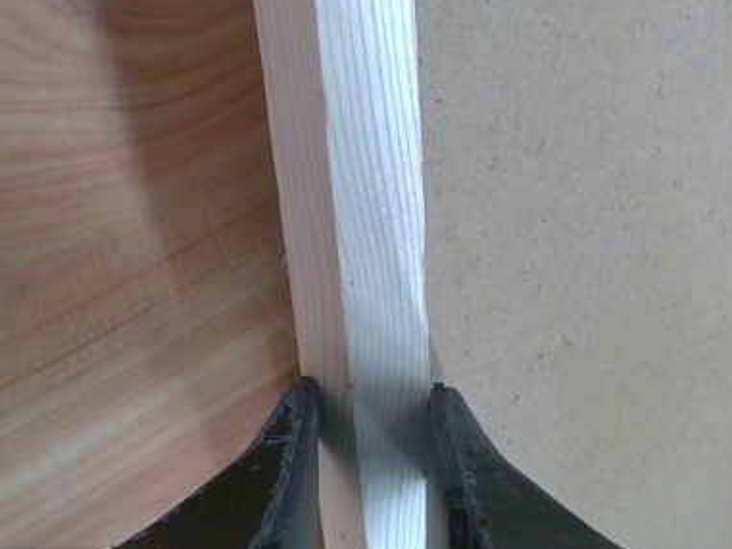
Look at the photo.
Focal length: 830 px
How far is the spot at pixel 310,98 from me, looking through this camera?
About 13cm.

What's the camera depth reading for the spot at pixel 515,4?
About 15cm.

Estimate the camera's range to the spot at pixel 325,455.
About 15cm.

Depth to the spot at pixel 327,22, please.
About 12cm.

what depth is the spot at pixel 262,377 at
About 17cm.

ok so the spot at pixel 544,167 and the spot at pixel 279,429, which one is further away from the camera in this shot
The spot at pixel 544,167.

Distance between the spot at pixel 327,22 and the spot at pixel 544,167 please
About 6cm.

